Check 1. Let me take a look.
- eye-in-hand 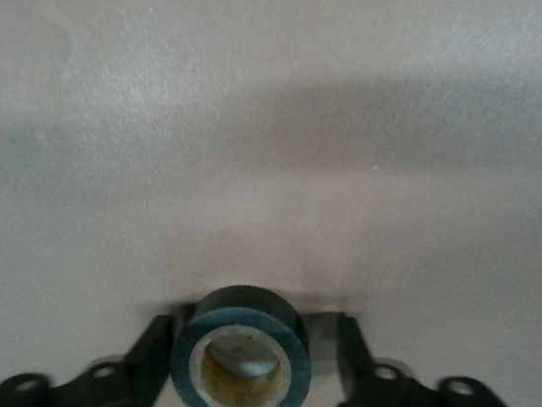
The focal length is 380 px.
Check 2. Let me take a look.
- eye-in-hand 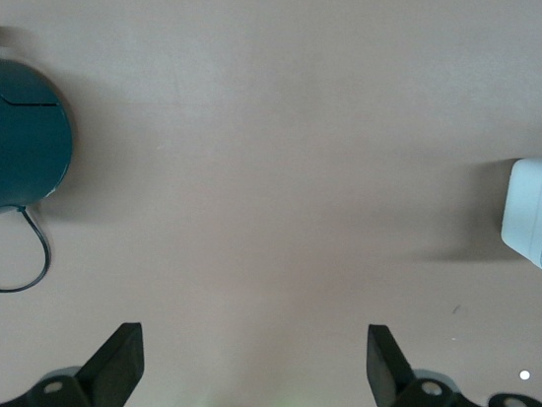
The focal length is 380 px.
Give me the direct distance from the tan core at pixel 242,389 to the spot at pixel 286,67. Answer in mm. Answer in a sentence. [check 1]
The distance is about 124 mm.
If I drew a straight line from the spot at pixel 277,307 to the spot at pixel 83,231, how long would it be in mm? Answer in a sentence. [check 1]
It comes to 81 mm.
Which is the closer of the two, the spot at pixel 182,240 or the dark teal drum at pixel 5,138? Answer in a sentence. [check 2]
The dark teal drum at pixel 5,138 is the nearer one.
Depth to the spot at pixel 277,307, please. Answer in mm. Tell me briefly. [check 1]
Close to 140 mm.
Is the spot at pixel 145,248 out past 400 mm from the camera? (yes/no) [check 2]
Yes.
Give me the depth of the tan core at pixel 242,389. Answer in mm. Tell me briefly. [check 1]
Approximately 152 mm.
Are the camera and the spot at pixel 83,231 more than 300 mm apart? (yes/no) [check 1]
No.
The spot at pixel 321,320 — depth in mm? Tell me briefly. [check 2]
Depth: 672 mm.
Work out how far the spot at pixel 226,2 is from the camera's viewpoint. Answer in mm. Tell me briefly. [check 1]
About 126 mm.
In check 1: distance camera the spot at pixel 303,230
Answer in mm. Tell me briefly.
Close to 144 mm.
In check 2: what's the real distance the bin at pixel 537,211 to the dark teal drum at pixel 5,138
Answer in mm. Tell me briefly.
approx 697 mm
